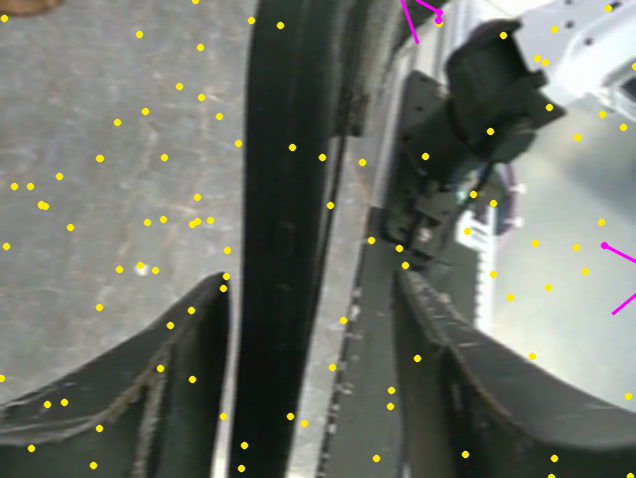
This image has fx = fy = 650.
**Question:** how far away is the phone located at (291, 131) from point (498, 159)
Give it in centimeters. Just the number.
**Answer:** 44.1

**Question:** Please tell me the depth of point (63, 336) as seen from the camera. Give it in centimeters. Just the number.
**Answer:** 37.3

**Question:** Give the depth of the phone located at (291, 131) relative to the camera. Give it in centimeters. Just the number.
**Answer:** 8.5

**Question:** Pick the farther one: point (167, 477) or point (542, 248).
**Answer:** point (542, 248)

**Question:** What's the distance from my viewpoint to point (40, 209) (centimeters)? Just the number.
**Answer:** 39.6

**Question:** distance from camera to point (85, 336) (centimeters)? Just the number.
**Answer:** 37.9

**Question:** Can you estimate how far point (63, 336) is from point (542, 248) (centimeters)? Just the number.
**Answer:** 44.2

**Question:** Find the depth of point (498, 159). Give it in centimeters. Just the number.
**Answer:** 49.9

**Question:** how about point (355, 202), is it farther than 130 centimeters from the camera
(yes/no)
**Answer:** No.

